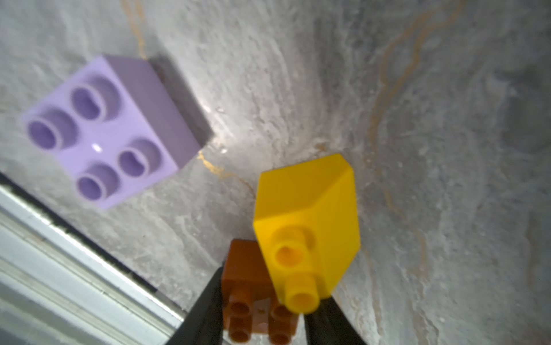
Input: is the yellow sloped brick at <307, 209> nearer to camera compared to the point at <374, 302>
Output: yes
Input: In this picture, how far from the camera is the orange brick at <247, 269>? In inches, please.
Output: roughly 3.0 in
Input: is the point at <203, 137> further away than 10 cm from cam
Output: no
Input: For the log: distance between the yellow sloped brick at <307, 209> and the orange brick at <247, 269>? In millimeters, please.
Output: roughly 42 mm
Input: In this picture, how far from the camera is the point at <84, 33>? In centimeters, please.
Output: roughly 5.9 cm
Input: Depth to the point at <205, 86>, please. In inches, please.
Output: roughly 2.5 in
